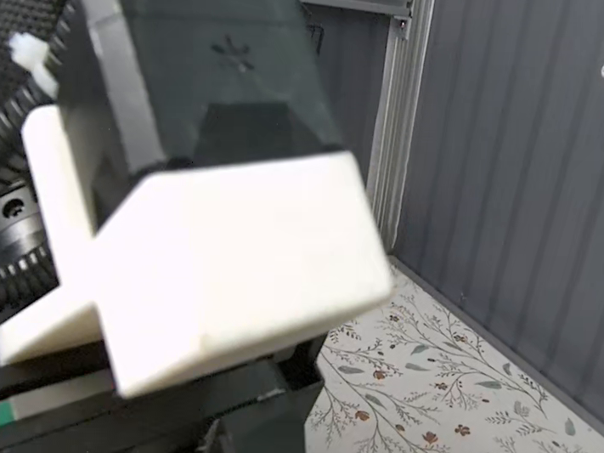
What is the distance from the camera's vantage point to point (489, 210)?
0.781 meters

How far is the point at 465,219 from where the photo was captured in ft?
2.719

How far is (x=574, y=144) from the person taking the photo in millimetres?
644

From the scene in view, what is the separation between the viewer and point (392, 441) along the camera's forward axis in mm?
563

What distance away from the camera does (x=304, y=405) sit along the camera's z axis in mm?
157

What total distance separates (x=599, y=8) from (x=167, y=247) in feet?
2.196

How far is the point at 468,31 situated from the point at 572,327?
0.403m

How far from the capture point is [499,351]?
71.8 centimetres

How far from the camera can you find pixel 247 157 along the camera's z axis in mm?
76

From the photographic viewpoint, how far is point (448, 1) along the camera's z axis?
816mm

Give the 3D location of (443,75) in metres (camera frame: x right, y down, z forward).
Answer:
(0.215, -0.210, 0.845)

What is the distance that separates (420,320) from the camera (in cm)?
77.4

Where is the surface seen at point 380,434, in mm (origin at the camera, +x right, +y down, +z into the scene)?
(82, 201, 572)

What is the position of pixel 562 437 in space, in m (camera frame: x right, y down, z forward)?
(0.286, 0.216, 0.580)
